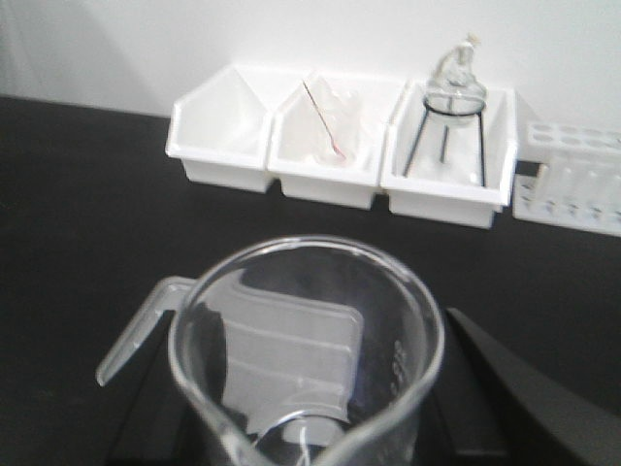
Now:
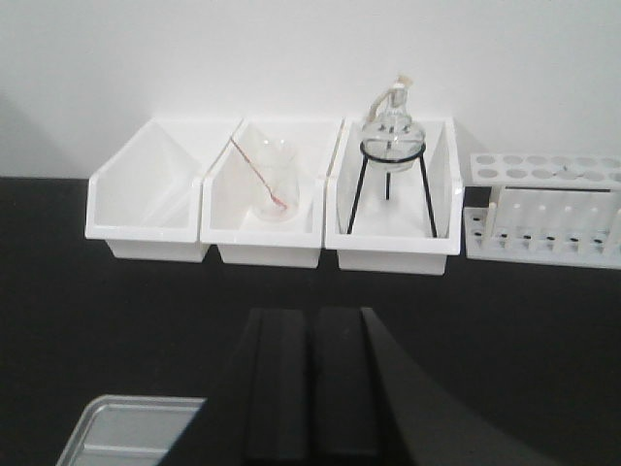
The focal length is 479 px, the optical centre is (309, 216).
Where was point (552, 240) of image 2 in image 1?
[599, 211]
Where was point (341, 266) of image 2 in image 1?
[392, 210]
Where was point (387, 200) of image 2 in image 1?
[441, 161]
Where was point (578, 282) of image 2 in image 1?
[618, 248]
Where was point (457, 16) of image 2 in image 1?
out of view
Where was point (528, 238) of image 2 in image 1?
[575, 207]
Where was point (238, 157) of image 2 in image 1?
[307, 101]
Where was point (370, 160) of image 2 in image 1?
[431, 113]
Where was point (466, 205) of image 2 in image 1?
[517, 173]
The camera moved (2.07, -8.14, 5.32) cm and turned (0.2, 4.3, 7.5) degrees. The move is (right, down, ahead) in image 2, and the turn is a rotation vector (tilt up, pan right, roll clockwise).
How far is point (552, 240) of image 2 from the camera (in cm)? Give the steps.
Match in image 1: (599, 211)
Lens distortion: small
Without the rotation = (599, 211) rotated by (-0.2, -4.3, -7.5) degrees = (549, 179)
Shift in y = 179 - 240 = -61 px
Pixels from centre = 179 - 216 = -37 px
Depth = (focal length * move down - pixels from centre * move ahead) / shift = (479 * (-8.14) - (-37) * 5.32) / (-61) = (-3899.06 - (-196.84)) / (-61) = -3702.22 / (-61) = 60.7 cm
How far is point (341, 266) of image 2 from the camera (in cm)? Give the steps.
Match in image 1: (392, 210)
Lens distortion: small
Without the rotation = (392, 210) rotated by (-0.2, -4.3, -7.5) degrees = (354, 203)
Shift in y = 203 - 266 = -63 px
Pixels from centre = 203 - 216 = -13 px
Depth = (focal length * move down - pixels from centre * move ahead) / shift = (479 * (-8.14) - (-13) * 5.32) / (-63) = (-3899.06 - (-69.16)) / (-63) = -3829.9 / (-63) = 60.8 cm
